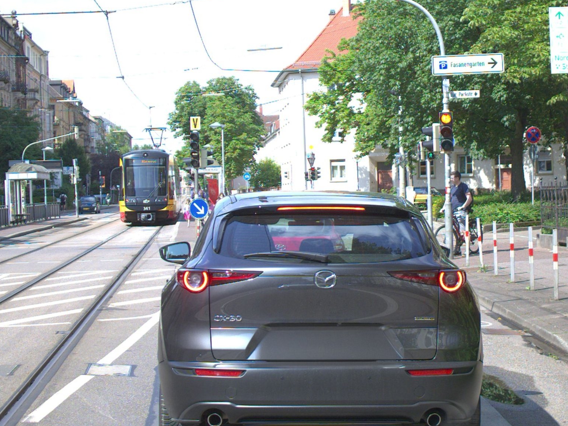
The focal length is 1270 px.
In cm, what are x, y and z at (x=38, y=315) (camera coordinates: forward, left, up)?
(1581, 306, -127)

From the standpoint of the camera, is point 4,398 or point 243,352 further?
point 4,398

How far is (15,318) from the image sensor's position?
1564 centimetres

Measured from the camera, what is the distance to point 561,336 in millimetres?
13155

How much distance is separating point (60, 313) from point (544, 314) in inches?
235

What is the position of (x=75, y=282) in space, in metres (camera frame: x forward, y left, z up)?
(21.39, 3.52, -1.16)

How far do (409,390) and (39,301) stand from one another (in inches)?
478

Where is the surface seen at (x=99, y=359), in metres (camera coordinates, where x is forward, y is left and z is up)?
(11.67, 1.69, -1.33)

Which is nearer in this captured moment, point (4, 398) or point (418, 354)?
point (418, 354)

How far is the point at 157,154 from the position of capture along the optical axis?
57.5 metres

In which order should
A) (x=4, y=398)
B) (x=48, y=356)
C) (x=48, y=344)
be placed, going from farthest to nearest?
1. (x=48, y=344)
2. (x=48, y=356)
3. (x=4, y=398)

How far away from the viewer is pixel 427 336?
6.51m

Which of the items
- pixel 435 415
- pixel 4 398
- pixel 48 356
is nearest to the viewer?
pixel 435 415

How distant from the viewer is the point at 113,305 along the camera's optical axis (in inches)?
668

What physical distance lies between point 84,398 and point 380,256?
3.16 metres

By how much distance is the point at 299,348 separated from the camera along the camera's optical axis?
6638 mm

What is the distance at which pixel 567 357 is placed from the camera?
1260 cm

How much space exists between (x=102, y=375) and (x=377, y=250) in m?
4.46

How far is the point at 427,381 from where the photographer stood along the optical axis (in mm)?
6471

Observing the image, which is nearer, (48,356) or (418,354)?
(418,354)

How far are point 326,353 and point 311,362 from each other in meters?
0.16

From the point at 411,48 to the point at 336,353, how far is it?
42127mm

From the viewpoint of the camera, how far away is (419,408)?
6431mm
